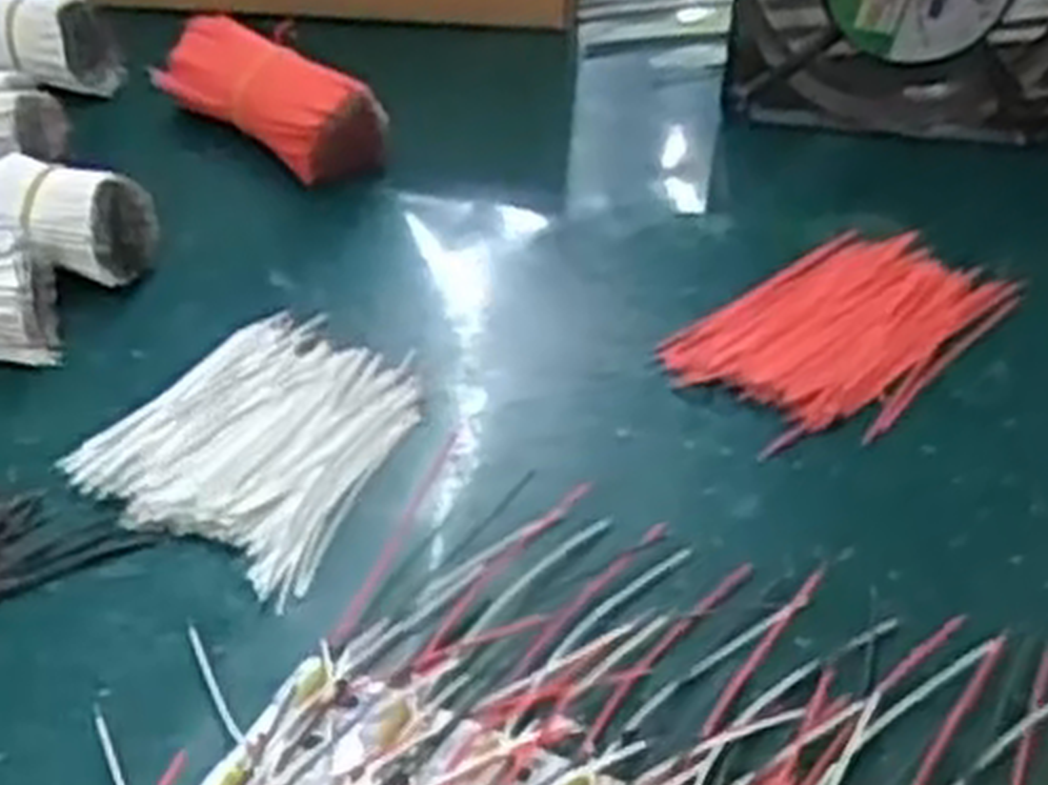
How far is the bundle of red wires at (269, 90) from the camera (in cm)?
55.7
